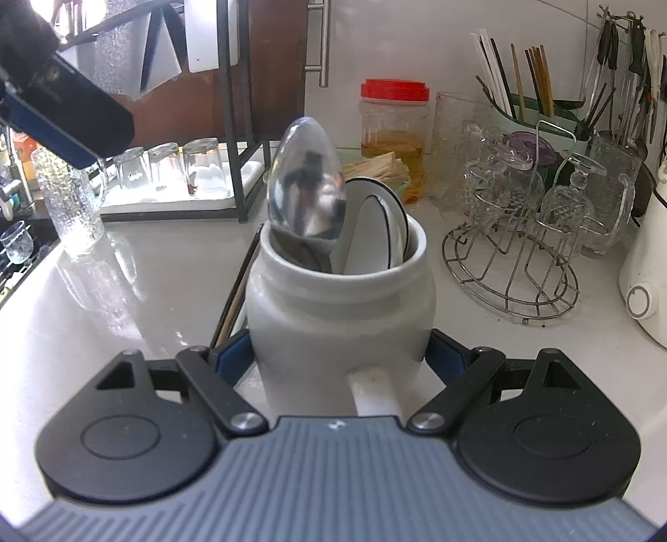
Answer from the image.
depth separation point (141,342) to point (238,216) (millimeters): 147
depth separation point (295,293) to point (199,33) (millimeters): 158
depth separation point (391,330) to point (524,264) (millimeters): 215
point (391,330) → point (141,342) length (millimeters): 232
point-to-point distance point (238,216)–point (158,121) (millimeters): 216
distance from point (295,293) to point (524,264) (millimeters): 314
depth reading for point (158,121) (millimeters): 375
